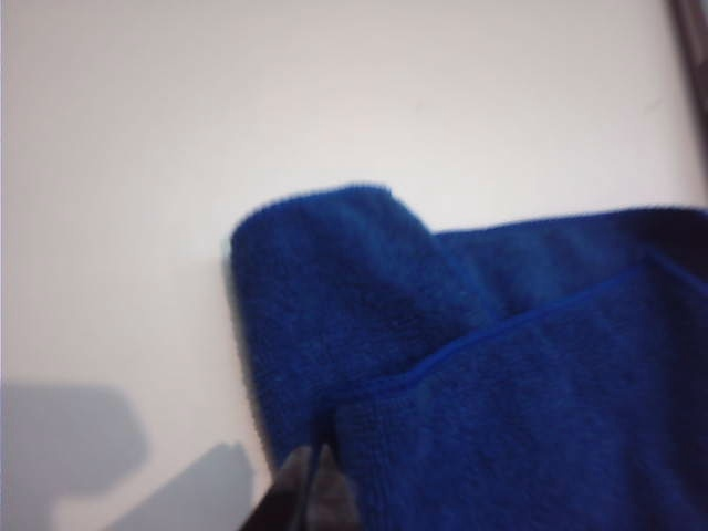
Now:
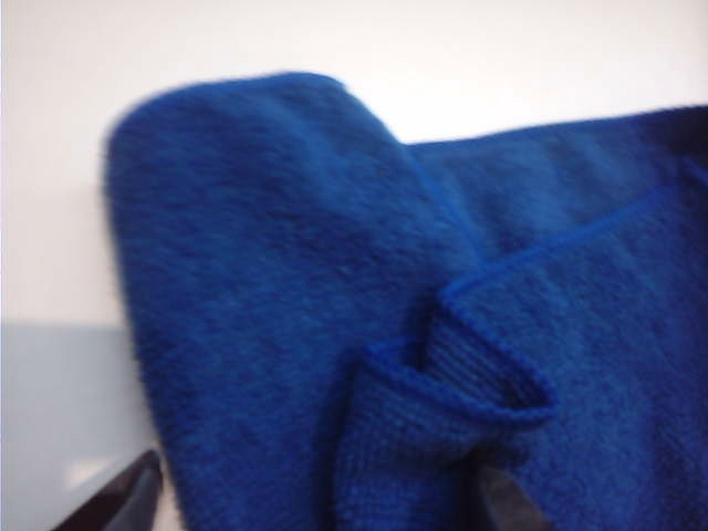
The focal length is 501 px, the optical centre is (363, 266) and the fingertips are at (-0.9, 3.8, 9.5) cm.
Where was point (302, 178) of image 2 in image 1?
[366, 259]
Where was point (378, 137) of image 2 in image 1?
[416, 230]
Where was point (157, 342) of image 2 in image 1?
[270, 371]
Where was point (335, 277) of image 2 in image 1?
[388, 329]
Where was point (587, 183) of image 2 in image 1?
[574, 263]
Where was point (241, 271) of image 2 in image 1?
[324, 323]
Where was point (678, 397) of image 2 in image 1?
[646, 430]
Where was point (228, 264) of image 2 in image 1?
[316, 318]
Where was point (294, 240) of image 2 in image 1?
[360, 302]
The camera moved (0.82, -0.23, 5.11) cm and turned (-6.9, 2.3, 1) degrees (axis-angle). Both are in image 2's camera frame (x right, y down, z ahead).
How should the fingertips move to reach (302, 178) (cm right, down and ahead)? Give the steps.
In image 1: (366, 259)
Lens distortion: small
With the camera's turn undone = (366, 259) rotated by (6.9, -2.3, -1) degrees = (345, 198)
Shift in x = 345 - 302 = 43 px
Pixels from centre = 345 - 363 = -18 px
Depth = (focal length * move right - pixels from centre * move ahead) / shift = (501 * 0.82 - (-18) * 5.11) / 43 = (410.82 - (-91.98)) / 43 = 502.8 / 43 = 11.7 cm
Right of the camera = (x - centre x) * depth / focal length = (302 - 363) * 11.7 / 501 = -1.4 cm
Down from the camera = (y - centre y) * depth / focal length = (178 - 266) * 11.7 / 501 = -2.1 cm
From the fingertips = (right, down, depth) - fingertips = (-1.4, -2.1, 11.7) - (-0.9, 3.8, 9.5) = (-0.5, -5.9, 2.2) cm
If I closed now, would that point be between the fingertips? no
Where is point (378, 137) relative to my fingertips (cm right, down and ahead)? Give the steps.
In image 1: (416, 230)
Lens distortion: small
With the camera's turn undone = (416, 230) rotated by (6.9, -2.3, -1) degrees = (395, 168)
Shift in y = 168 - 137 = 31 px
Pixels from centre = 168 - 266 = -98 px
Depth = (focal length * move down - pixels from centre * move ahead) / shift = (501 * (-0.23) - (-98) * 5.11) / 31 = (-115.23 - (-500.78)) / 31 = 385.55 / 31 = 12.4 cm
Right of the camera = (x - centre x) * depth / focal length = (378 - 363) * 12.4 / 501 = 0.4 cm
Down from the camera = (y - centre y) * depth / focal length = (137 - 266) * 12.4 / 501 = -3.2 cm
From the fingertips = (right, down, depth) - fingertips = (0.4, -3.2, 12.4) - (-0.9, 3.8, 9.5) = (1.3, -7.0, 2.9) cm
If I closed now, would that point be between the fingertips? no
